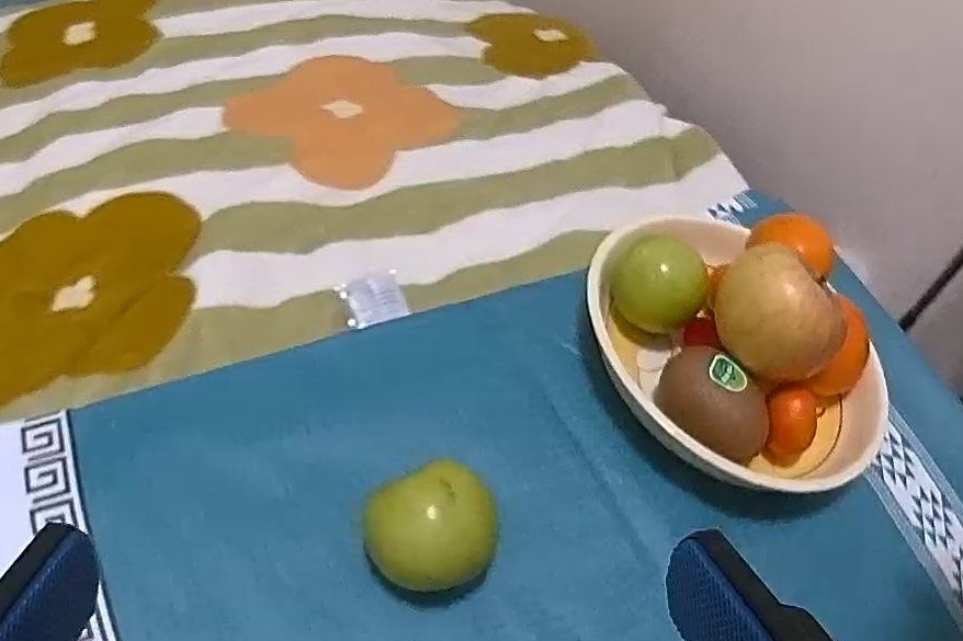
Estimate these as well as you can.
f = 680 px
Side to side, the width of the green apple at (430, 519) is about 5.1 centimeters.
